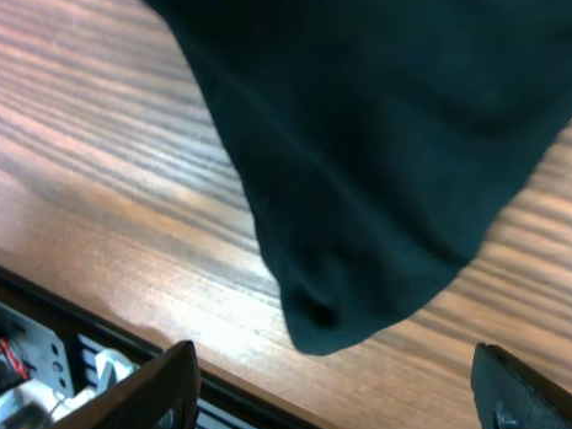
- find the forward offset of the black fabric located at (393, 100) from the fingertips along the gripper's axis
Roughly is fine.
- 3 inches
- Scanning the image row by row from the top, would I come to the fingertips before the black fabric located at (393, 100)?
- no
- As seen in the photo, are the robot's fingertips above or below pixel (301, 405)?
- above
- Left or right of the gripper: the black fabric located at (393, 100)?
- right
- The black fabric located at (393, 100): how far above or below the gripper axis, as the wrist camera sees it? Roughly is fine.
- 2 inches up
